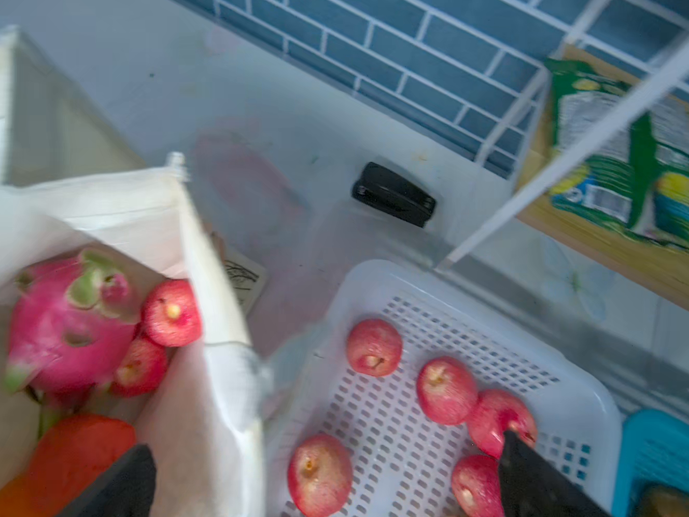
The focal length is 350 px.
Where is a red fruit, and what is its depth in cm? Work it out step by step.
Location: (320, 471)
Opposite edges: (287, 476), (352, 476)
Apparent span = 352 − 287 = 65 px
Actual span ≈ 5.7 cm
Depth = focal length × actual span / apparent span = 350 × 5.7 / 65 = 30.7 cm
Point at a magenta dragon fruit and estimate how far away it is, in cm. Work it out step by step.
Location: (74, 318)
Opposite edges: (65, 396), (83, 250)
Apparent span = √((83 − 65)² + (396 − 250)²) = 147 px
Actual span ≈ 10.2 cm
Depth = focal length × actual span / apparent span = 350 × 10.2 / 147 = 24.3 cm
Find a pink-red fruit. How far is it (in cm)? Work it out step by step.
Location: (371, 341)
Opposite edges: (346, 347), (402, 347)
Apparent span = 402 − 346 = 56 px
Actual span ≈ 5.5 cm
Depth = focal length × actual span / apparent span = 350 × 5.5 / 56 = 34.4 cm
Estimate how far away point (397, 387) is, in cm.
38.6
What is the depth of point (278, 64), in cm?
52.1
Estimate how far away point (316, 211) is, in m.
0.449
